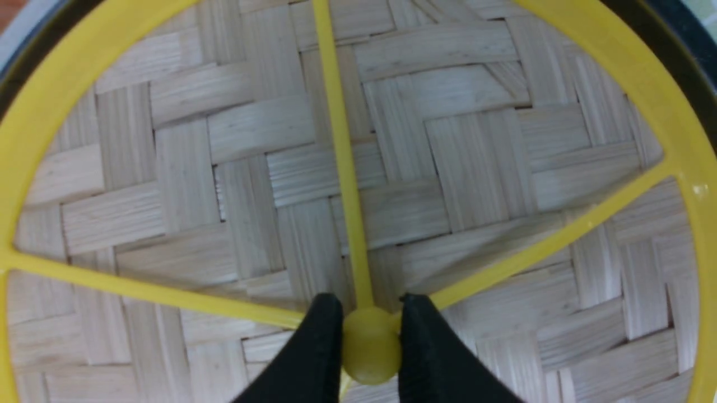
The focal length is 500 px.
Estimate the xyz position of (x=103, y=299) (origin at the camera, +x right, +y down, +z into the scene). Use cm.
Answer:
(-6.9, 2.5, 13.6)

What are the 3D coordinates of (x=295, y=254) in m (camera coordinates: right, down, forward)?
(-0.017, 0.012, 0.134)

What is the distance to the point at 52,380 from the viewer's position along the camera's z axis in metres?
0.136

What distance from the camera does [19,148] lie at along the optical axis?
141mm

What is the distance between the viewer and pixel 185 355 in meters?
0.131

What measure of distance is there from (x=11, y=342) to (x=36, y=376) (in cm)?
1.2

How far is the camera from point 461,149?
14.0 centimetres

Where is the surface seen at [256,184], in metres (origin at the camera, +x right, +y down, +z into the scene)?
(-0.029, -0.006, 0.139)

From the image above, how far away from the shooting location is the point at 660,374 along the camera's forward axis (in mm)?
136

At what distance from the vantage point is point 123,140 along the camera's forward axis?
14.3 centimetres

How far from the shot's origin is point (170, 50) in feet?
0.474

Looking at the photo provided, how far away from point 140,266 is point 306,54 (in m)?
0.073

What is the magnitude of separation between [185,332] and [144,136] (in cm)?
5.6

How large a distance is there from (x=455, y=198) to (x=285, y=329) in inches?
2.25

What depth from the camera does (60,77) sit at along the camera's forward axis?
0.471 feet

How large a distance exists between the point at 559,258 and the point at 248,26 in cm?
10.7

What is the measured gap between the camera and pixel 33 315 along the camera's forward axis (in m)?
0.138

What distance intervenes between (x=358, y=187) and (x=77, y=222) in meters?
0.077
